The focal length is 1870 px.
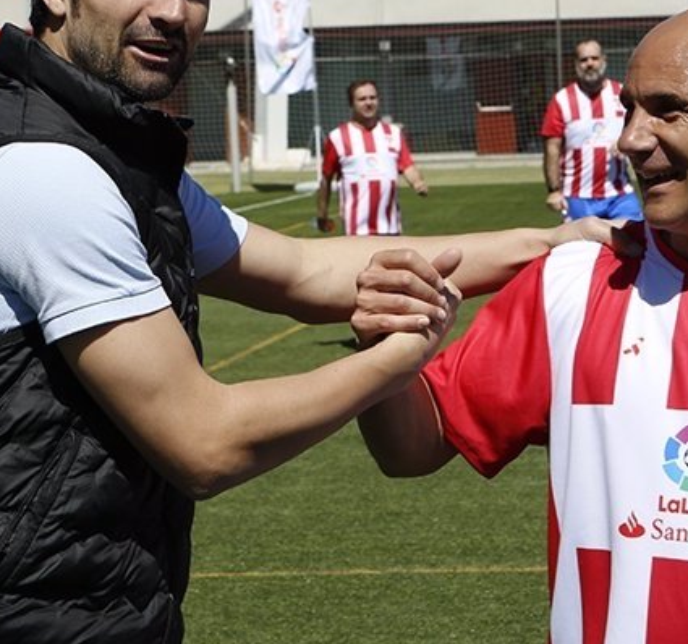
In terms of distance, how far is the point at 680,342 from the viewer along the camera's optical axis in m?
2.87

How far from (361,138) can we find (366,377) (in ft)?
43.3

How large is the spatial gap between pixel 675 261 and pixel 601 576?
19.9 inches

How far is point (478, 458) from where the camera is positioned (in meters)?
3.12

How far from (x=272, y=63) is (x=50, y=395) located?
27198 mm

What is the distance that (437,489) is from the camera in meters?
8.94

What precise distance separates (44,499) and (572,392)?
85 centimetres

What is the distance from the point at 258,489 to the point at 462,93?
36632 mm

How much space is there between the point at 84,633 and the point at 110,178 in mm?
641

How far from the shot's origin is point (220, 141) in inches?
1748

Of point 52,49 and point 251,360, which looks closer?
point 52,49

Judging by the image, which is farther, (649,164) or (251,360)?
(251,360)

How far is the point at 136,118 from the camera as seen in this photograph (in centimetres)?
270

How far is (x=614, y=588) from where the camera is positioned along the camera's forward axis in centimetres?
284

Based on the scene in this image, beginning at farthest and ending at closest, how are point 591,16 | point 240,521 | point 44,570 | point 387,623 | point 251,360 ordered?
point 591,16
point 251,360
point 240,521
point 387,623
point 44,570

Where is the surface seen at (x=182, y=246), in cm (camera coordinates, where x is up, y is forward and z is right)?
(11, 278, -24)

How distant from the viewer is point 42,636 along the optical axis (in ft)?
8.58

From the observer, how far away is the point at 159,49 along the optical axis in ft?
9.24

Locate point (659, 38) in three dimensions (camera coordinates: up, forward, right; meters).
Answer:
(0.43, 2.84, 0.48)

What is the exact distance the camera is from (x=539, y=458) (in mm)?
9563

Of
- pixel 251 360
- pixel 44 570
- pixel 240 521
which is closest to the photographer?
pixel 44 570

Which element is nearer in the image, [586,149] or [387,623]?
[387,623]

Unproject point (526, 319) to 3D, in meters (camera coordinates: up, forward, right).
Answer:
(0.00, 3.05, 0.30)
